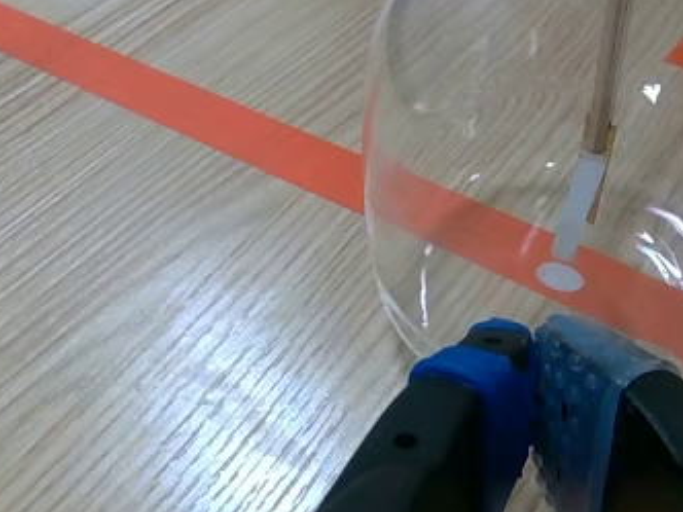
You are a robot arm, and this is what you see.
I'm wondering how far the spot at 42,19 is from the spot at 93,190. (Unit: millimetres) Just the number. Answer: 94
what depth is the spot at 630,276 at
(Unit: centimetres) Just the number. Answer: 19.7
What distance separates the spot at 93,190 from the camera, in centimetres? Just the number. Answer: 23.6
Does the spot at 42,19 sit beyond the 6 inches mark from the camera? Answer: Yes
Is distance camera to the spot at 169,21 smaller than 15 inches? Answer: Yes
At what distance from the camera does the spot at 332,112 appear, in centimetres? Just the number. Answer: 25.2
